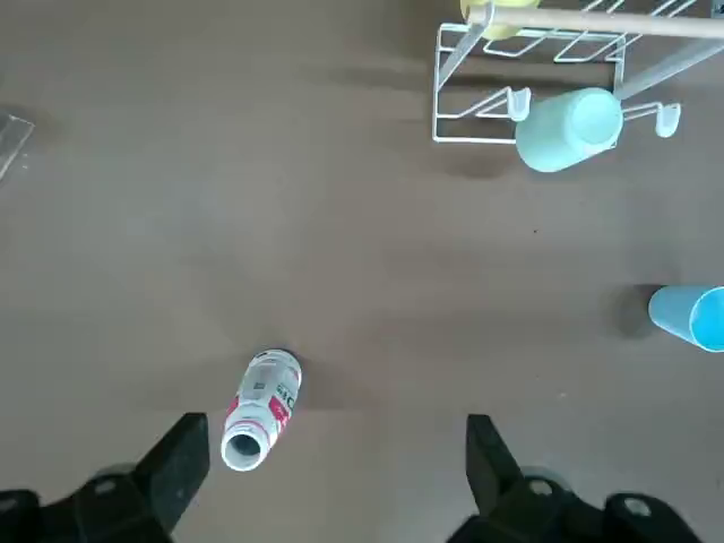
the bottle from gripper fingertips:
0.27 meters.
